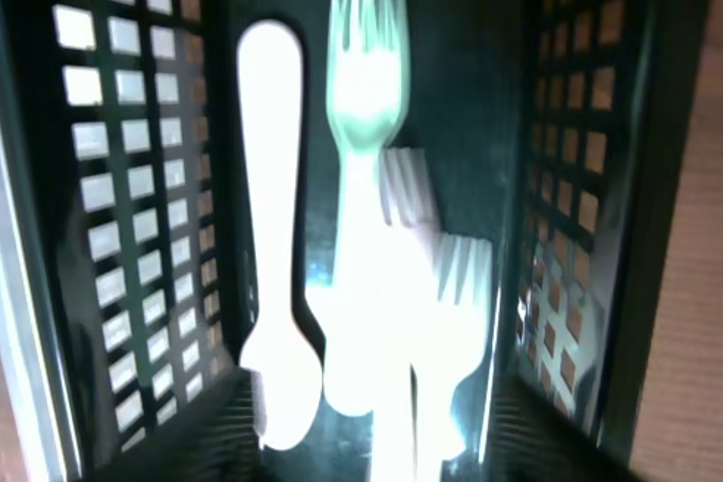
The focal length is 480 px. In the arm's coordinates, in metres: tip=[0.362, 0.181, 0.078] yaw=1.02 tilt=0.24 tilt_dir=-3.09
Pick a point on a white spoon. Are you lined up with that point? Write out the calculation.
White spoon: pixel (278, 354)
Where the gripper would land: (402, 287)
Offset right in the picture: about -0.048 m
Offset up in the picture: about -0.032 m
Picture right, in the arm's axes = (cos(yaw), sin(yaw)) = (cos(1.02), sin(1.02)) = (0.523, 0.852)
Picture up, in the arm's axes = (-sin(yaw), cos(yaw)) = (-0.852, 0.523)
Move = offset right * picture right + offset up * picture up = -0.048 * (0.523, 0.852) + (-0.032) * (-0.852, 0.523) = (0.002, -0.058) m
Target = tip + move = (0.362, 0.181) + (0.002, -0.058) = (0.364, 0.123) m
Distance to move = sqrt(0.002^2 + (-0.058)^2) = 0.058 m
Lined up (within 0.02 m)? 0.058 >= 0.02, so no
